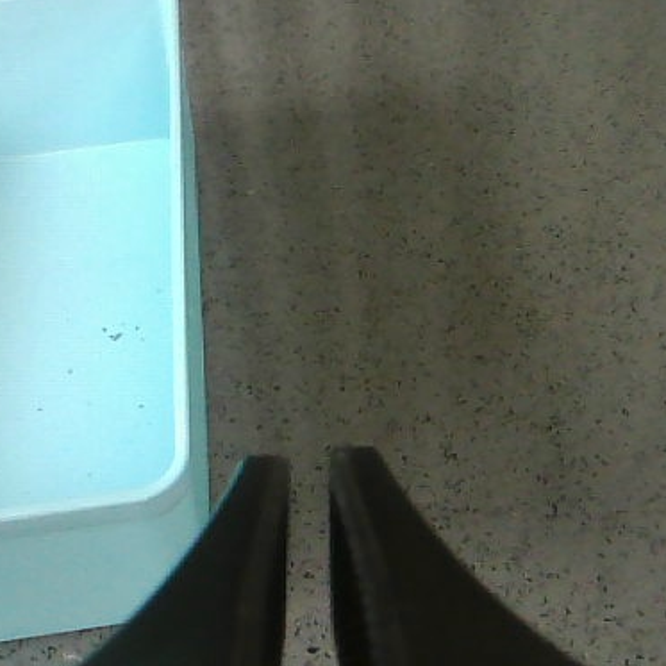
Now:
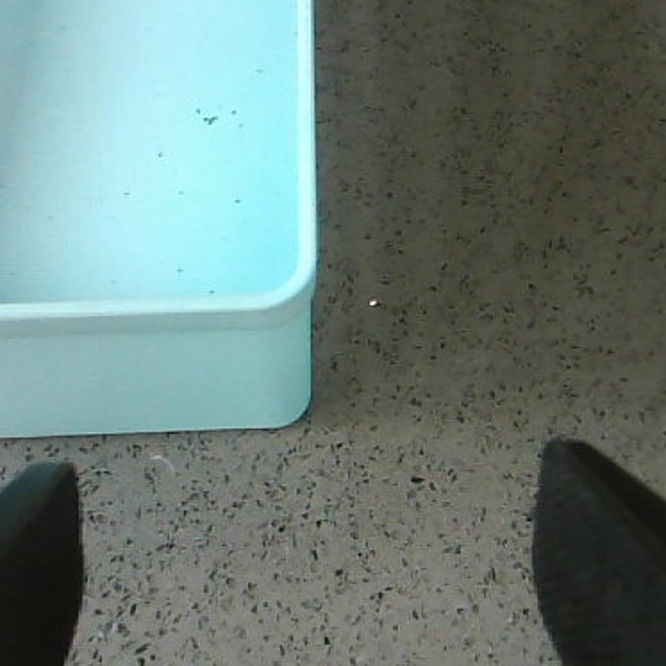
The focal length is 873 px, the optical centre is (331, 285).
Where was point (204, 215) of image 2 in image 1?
[111, 422]
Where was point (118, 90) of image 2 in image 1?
[32, 318]
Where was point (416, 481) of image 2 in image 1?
[312, 651]
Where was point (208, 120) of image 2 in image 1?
[113, 337]
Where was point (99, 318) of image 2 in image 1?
[2, 523]
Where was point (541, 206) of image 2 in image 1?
[408, 386]
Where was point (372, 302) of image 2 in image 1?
hidden
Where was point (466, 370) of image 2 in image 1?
hidden
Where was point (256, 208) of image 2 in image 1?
[158, 411]
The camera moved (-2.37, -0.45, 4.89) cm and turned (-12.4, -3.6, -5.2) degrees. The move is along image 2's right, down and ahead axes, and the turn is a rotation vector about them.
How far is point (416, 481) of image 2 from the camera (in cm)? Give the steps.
Same point in image 1: (312, 651)
Lens distortion: small
Without the rotation = (312, 651) rotated by (12.4, 3.6, 5.2) degrees = (344, 444)
Disparity in x = 344 - 416 = -72 px
Pixels from centre = 344 - 331 = 13 px
Depth = (focal length * move right - pixels from centre * move ahead) / disparity = (873 * (-2.37) - 13 * 4.89) / (-72) = (-2069.01 - 63.57) / (-72) = -2132.58 / (-72) = 29.6 cm
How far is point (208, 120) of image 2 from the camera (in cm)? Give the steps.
Same point in image 1: (113, 337)
Lens distortion: small
Without the rotation = (113, 337) rotated by (12.4, 3.6, 5.2) degrees = (173, 130)
Disparity in x = 173 - 208 = -35 px
Pixels from centre = 173 - 331 = -158 px
Depth = (focal length * move right - pixels from centre * move ahead) / disparity = (873 * (-2.37) - (-158) * 4.89) / (-35) = (-2069.01 - (-772.62)) / (-35) = -1296.39 / (-35) = 37.0 cm
